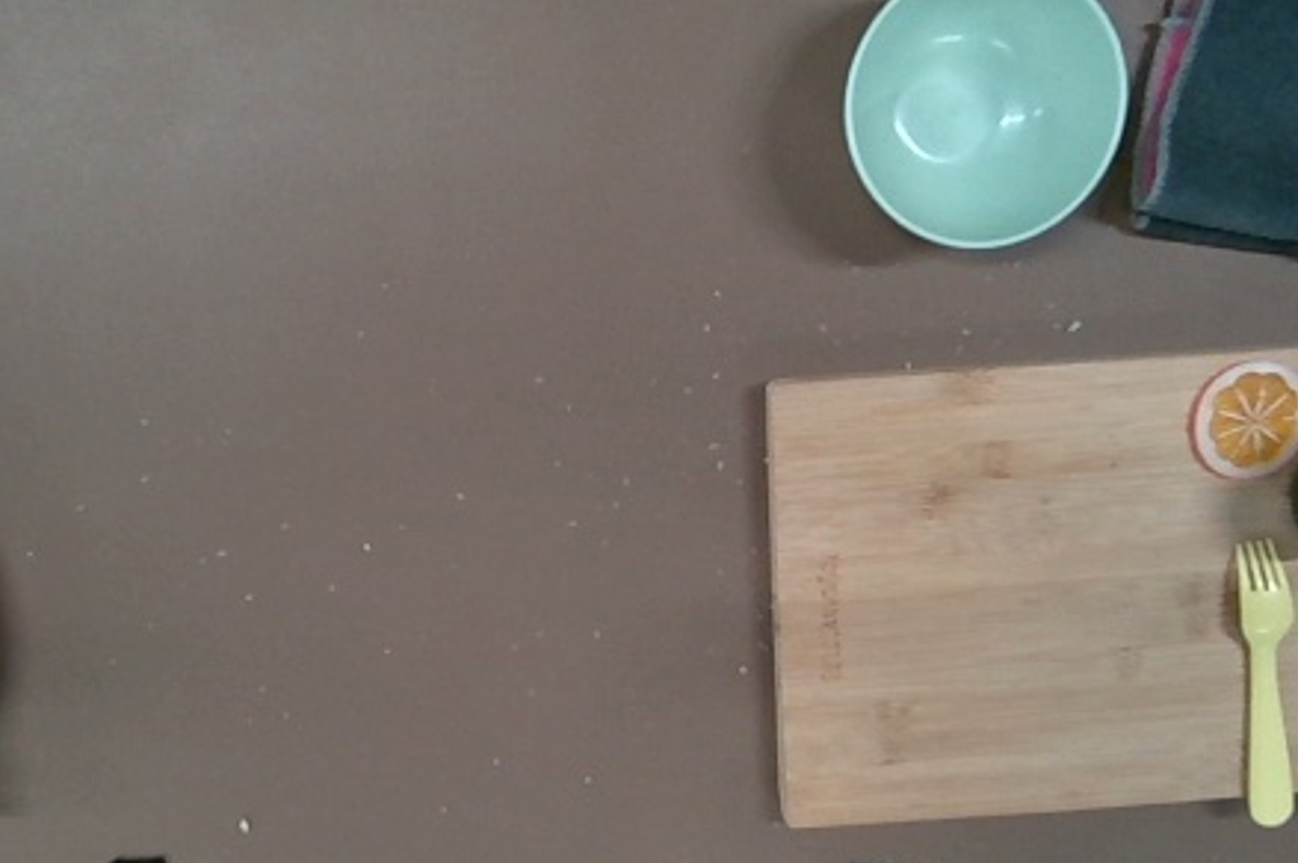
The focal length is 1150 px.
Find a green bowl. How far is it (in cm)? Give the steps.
Position in the image: (986, 96)
Edges: (847, 100), (1125, 100)
Size in pixels = 1125 - 847 = 278 px
Physical size ≈ 11.6 cm
Distance = focal length * physical size / size in pixels = 1150 * 11.6 / 278 = 48.0 cm
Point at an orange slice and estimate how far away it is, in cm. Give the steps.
Position in the image: (1255, 406)
Edges: (1252, 362), (1252, 477)
Size in pixels = 477 - 362 = 115 px
Physical size ≈ 5.6 cm
Distance = focal length * physical size / size in pixels = 1150 * 5.6 / 115 = 56.0 cm
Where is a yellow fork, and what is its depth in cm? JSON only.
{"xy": [1269, 613], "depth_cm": 56.3}
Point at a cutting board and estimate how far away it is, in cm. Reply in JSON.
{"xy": [1006, 622], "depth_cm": 57.5}
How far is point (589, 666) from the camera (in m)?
0.597
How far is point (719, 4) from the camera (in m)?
0.523
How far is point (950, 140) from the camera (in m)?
0.523
